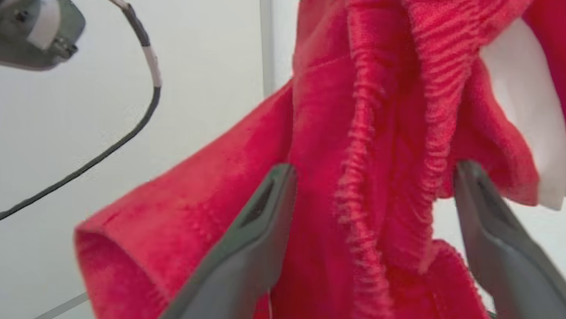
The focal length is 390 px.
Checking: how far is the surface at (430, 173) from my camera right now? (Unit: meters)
The depth is 0.090 meters.
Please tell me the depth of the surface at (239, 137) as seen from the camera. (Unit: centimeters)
Depth: 12.5 centimeters.
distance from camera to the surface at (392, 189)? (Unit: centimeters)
I'd say 9.6 centimeters.
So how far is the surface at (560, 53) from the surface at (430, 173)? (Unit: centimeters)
About 6.6 centimeters apart.
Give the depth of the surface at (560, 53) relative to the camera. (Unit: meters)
Around 0.109 meters.
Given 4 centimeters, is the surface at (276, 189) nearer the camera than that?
no
